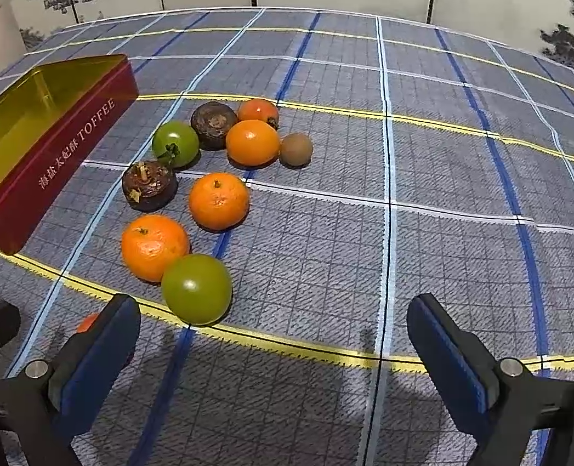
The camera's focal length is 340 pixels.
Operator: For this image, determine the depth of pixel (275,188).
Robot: approximately 23.8 centimeters
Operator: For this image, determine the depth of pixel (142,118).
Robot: approximately 30.0 centimeters
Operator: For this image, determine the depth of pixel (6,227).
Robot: approximately 18.5 centimeters
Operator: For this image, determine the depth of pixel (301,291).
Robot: approximately 18.9 centimeters
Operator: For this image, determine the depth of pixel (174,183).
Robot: approximately 23.0 centimeters
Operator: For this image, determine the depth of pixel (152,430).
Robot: approximately 13.9 centimeters
